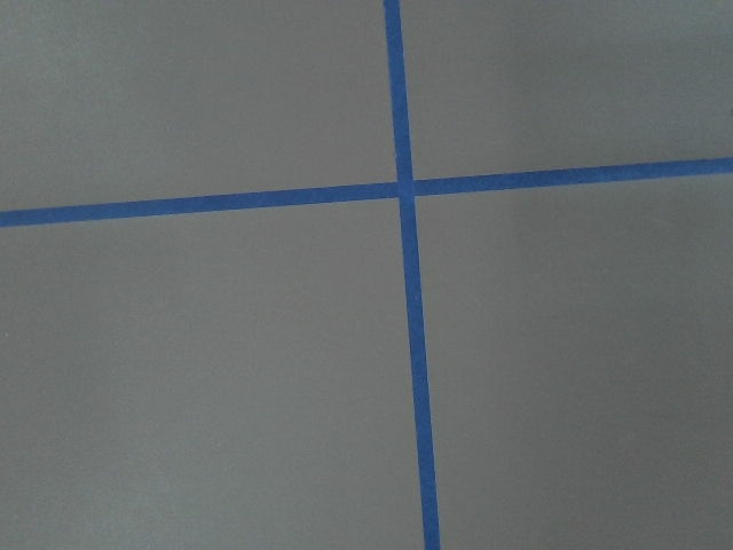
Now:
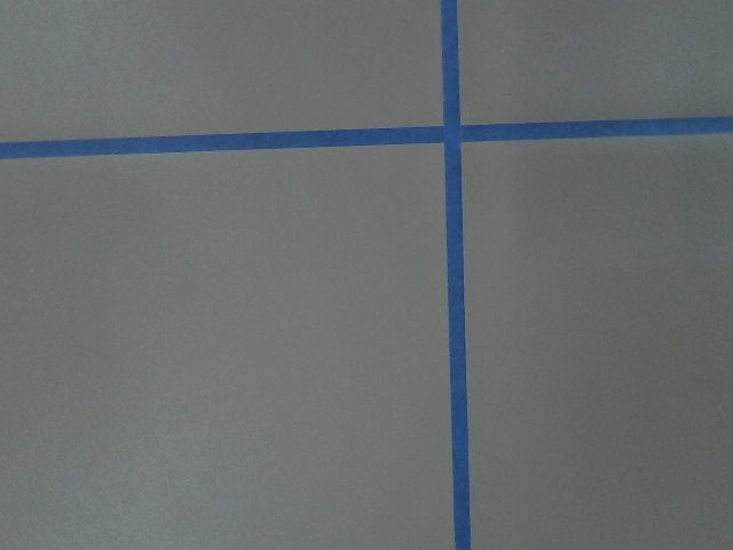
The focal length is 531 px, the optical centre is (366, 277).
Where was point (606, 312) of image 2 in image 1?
[563, 354]
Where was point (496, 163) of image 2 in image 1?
[449, 215]
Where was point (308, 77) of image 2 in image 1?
[266, 140]
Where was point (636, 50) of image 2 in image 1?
[577, 103]
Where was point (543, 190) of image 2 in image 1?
[496, 239]
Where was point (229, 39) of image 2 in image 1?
[190, 107]
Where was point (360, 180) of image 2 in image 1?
[319, 236]
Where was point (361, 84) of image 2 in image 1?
[317, 145]
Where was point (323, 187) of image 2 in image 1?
[284, 244]
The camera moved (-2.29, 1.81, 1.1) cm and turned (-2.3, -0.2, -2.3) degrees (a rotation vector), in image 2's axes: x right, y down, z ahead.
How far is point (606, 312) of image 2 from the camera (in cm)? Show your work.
In image 1: (563, 354)
Lens distortion: small
With the camera's turn undone = (563, 354) rotated by (2.3, 0.2, 2.3) degrees = (561, 340)
Disparity in x = 561 − 606 = -45 px
Pixels from centre = 561 − 366 = 195 px
Depth = (focal length × move right − pixels from centre × move ahead) / disparity = (531 × (-2.29) − 195 × 1.1) / (-45) = (-1215.99 − 214.5) / (-45) = -1430.49 / (-45) = 31.8 cm
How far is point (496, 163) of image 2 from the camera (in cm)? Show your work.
In image 1: (449, 215)
Lens distortion: small
With the camera's turn undone = (449, 215) rotated by (2.3, 0.2, 2.3) degrees = (454, 197)
Disparity in x = 454 − 496 = -42 px
Pixels from centre = 454 − 366 = 88 px
Depth = (focal length × move right − pixels from centre × move ahead) / disparity = (531 × (-2.29) − 88 × 1.1) / (-42) = (-1215.99 − 96.8) / (-42) = -1312.79 / (-42) = 31.3 cm
